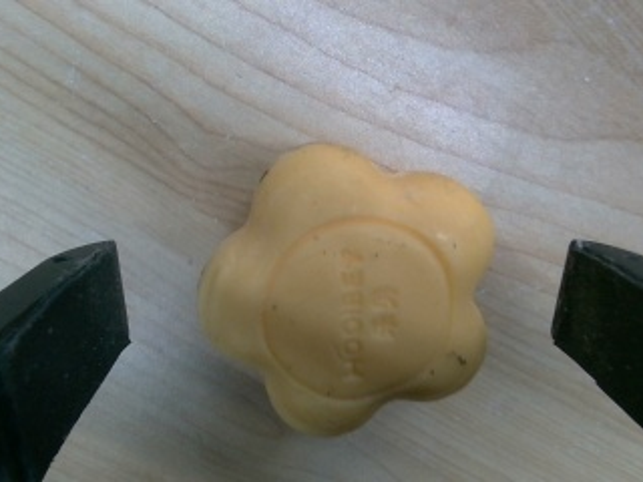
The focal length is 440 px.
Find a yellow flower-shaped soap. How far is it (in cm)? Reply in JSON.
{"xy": [340, 280], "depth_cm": 8.5}
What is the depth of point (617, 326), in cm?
7.5
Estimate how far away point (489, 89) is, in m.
0.11
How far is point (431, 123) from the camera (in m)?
0.11
